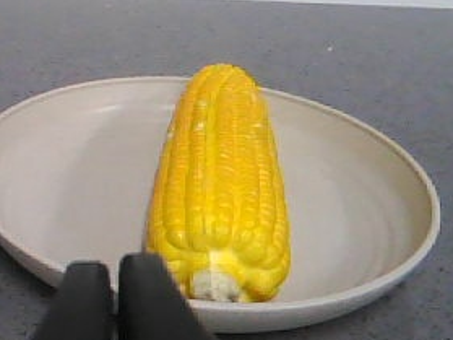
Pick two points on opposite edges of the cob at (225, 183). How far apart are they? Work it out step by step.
Actual span ~ 4.7 cm
Edges: (155, 183), (281, 183)
Apparent span = 281 - 155 = 126 px
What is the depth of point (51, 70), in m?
0.50
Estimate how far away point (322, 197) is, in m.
0.35
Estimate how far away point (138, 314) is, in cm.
9.5
